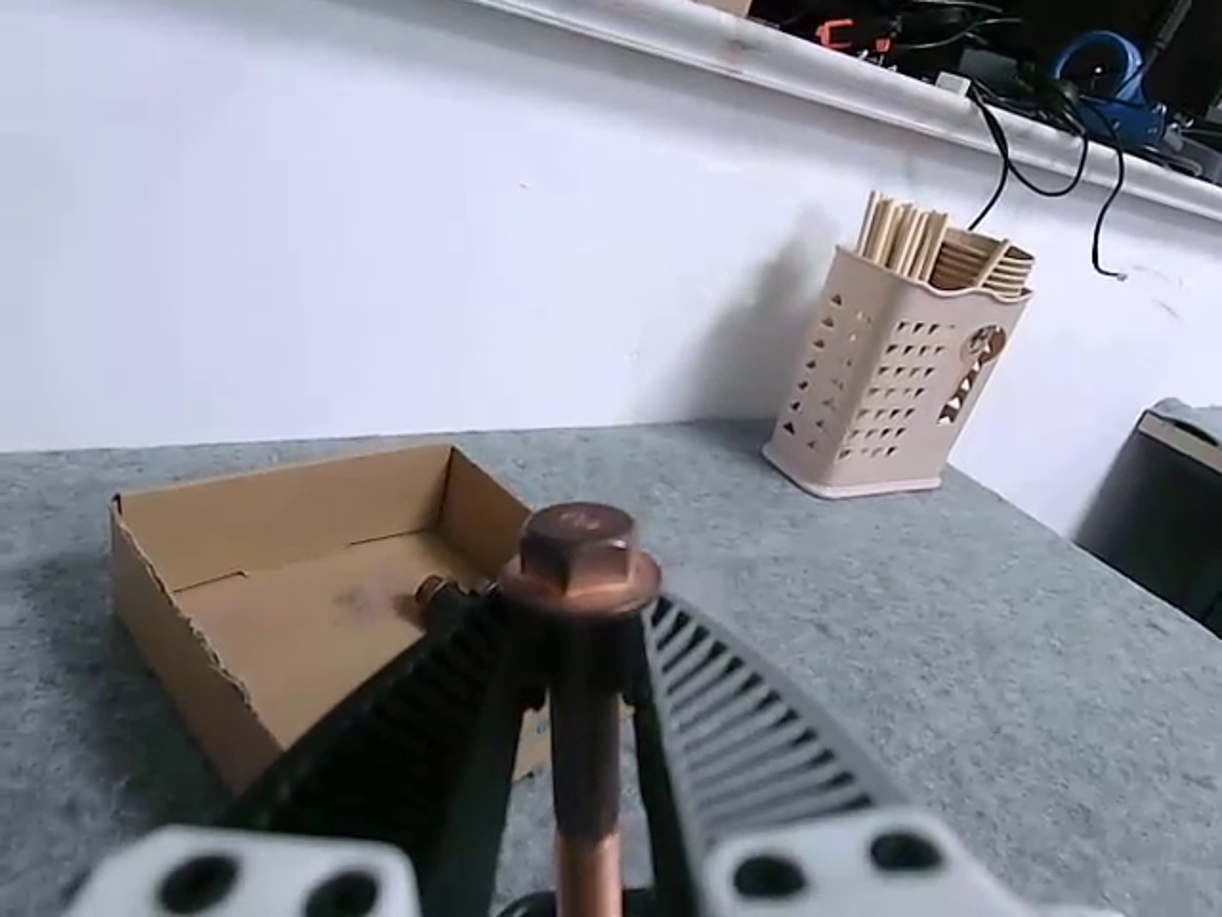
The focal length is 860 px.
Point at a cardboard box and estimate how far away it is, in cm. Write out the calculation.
Pixel: (264, 583)
Edges: (151, 666), (405, 449)
Span in pixels = √((405 - 151)² + (666 - 449)²) = 334 px
Physical span ≈ 13.8 cm
Depth = focal length · physical span / span in pixels = 860 · 13.8 / 334 = 35.5 cm
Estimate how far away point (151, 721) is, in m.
0.294
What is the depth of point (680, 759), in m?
0.090
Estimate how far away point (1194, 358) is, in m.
1.024
